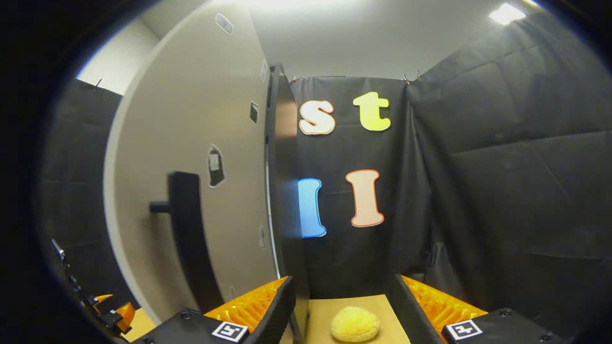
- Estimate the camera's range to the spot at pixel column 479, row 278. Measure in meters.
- 0.444 m.
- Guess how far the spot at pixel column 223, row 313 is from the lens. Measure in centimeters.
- 8.0 cm.
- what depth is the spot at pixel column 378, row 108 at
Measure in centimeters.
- 105.5 cm.
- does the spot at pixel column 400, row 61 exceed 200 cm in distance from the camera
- No.
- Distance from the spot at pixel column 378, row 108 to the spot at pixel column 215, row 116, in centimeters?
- 103.7 cm.
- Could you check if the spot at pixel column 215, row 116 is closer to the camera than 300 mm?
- Yes.
